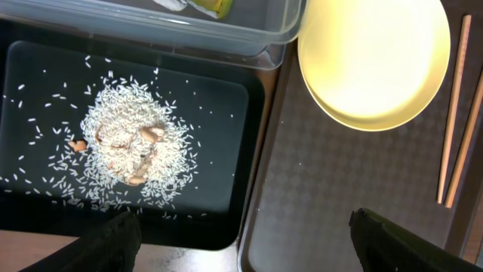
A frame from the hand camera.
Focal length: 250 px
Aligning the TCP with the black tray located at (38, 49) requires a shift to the left.
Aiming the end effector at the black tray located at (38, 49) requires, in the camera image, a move up.
